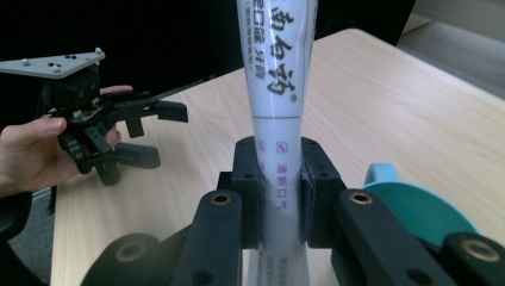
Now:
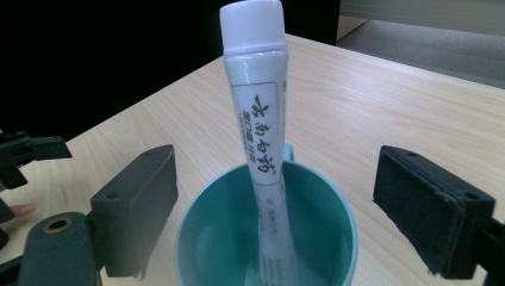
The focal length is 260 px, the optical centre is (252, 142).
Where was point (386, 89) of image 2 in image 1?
[470, 117]
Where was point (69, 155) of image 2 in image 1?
[186, 120]
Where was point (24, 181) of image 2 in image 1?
[142, 133]
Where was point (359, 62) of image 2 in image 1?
[444, 83]
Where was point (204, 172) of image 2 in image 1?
hidden
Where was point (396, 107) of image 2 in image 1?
[478, 138]
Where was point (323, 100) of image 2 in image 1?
[405, 114]
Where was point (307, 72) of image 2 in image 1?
[391, 82]
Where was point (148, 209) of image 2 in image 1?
on the gripper
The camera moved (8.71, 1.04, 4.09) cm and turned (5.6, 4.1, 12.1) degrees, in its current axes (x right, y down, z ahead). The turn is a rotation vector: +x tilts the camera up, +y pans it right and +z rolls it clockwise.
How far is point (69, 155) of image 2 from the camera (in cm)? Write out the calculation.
Same point in image 1: (186, 120)
Lens distortion: small
Corrected for the turn = (186, 120) rotated by (-5.6, -4.1, -12.1) degrees = (165, 162)
Shift in x = 165 - 69 = 96 px
Pixels from centre = 165 - 252 = -87 px
Depth = (focal length * move right - pixels from centre * move ahead) / shift = (260 * 8.71 - (-87) * 4.09) / 96 = (2264.6 - (-355.83)) / 96 = 2620.43 / 96 = 27.3 cm
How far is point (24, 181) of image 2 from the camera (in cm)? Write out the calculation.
Same point in image 1: (142, 133)
Lens distortion: small
Corrected for the turn = (142, 133) rotated by (-5.6, -4.1, -12.1) degrees = (122, 185)
Shift in x = 122 - 24 = 98 px
Pixels from centre = 122 - 252 = -130 px
Depth = (focal length * move right - pixels from centre * move ahead) / shift = (260 * 8.71 - (-130) * 4.09) / 98 = (2264.6 - (-531.7)) / 98 = 2796.3 / 98 = 28.5 cm
